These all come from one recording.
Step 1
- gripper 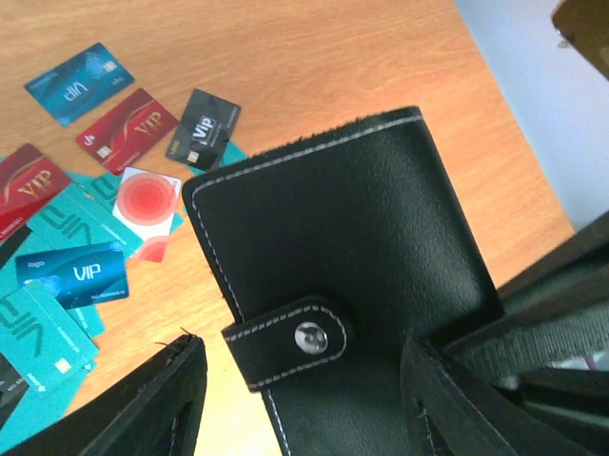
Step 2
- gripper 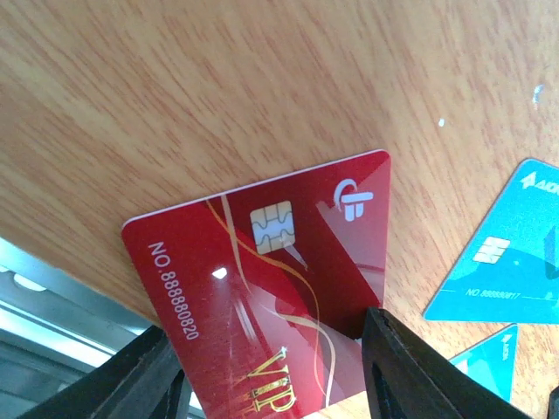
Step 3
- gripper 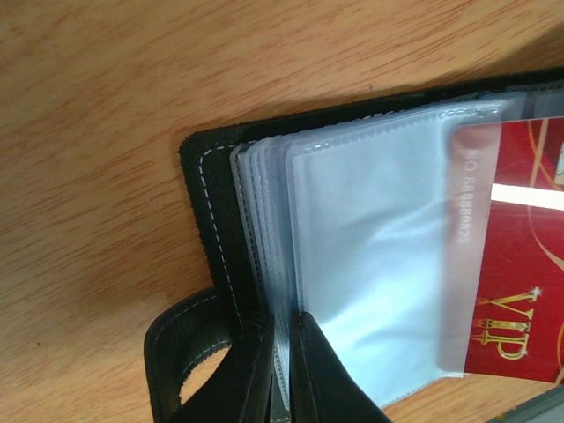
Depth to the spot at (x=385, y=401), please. 4.7 in
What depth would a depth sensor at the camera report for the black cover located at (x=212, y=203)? 3.1 in
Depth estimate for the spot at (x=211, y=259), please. 3.3 in
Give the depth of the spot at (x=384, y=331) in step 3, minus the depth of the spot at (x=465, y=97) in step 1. -15.7 in
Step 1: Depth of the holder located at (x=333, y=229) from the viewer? 3.7 in
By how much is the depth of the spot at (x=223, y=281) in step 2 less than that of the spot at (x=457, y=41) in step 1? 17.6 in
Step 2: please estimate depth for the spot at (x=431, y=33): 2.4 in
